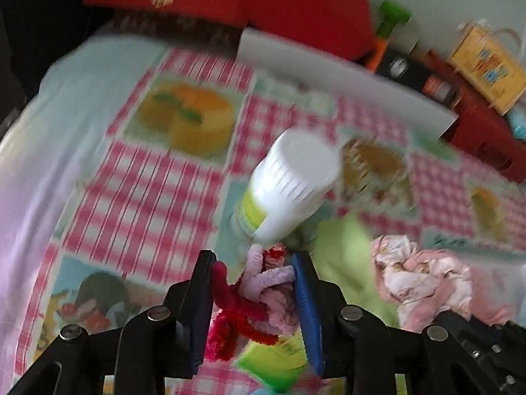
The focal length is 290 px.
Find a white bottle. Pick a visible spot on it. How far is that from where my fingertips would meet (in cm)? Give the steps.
Where the fingertips would meet: pixel (250, 260), depth ≈ 13.1 cm
White bottle: pixel (300, 167), depth ≈ 19.1 cm
Forward = object depth − fingertip depth = 19.1 − 13.1 = 6.0 cm
Right of the fingertips ≈ 3.3 cm
Down from the fingertips ≈ -4.6 cm
Total distance = √(forward² + right² + down²) = √(6.0² + 3.3² + (-4.6)²) = 8.2 cm
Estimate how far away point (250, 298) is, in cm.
11.2
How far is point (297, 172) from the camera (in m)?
0.19
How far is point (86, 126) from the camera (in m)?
0.28
